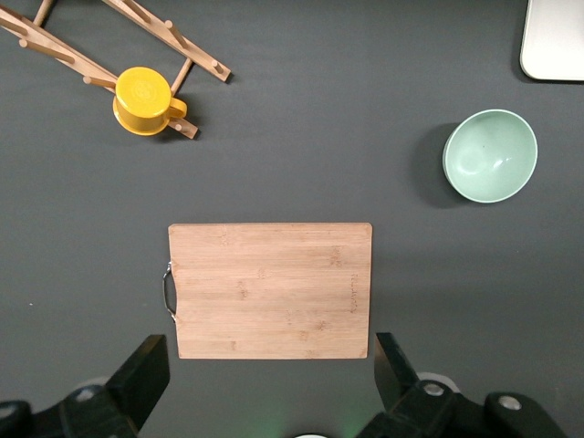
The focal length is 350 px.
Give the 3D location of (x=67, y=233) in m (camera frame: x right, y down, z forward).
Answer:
(-0.385, 0.017, 0.593)

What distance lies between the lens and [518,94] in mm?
549

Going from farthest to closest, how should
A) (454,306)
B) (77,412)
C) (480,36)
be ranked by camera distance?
(454,306) > (480,36) > (77,412)

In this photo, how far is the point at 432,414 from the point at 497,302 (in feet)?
1.997

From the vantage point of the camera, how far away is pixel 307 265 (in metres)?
0.586

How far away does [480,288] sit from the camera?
60.3 centimetres

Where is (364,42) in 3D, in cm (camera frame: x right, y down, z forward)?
(10.7, -27.6, 53.7)

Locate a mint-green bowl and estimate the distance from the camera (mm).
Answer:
(490, 155), 555 mm

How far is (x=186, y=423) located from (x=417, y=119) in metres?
0.675

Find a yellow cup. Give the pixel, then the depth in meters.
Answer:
(144, 101), 0.452 meters

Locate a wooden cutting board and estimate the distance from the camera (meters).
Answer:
(271, 288), 0.596 meters

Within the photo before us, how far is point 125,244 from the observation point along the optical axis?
1.953 ft

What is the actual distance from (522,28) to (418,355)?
0.553 m

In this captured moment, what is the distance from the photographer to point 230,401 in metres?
0.644

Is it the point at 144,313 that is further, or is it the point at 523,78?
the point at 144,313

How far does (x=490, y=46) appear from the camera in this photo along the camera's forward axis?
1.763ft

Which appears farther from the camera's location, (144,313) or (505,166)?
(144,313)

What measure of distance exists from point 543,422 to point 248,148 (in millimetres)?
524

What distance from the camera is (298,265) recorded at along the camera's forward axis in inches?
23.10

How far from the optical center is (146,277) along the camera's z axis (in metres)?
0.605
